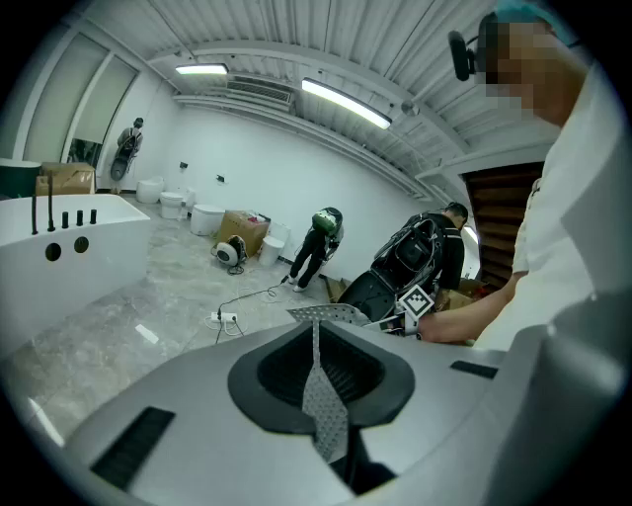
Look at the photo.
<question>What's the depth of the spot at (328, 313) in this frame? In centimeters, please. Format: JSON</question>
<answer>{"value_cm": 40.7}</answer>
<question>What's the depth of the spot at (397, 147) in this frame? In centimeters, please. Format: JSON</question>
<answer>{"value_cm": 212.3}</answer>
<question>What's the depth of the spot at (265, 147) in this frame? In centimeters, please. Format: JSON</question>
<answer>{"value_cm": 254.7}</answer>
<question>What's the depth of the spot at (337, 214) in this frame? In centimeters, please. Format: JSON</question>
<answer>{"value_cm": 178.2}</answer>
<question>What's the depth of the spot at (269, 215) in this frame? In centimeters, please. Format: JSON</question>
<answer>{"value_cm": 288.2}</answer>
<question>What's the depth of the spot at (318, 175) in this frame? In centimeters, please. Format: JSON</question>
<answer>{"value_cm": 273.3}</answer>
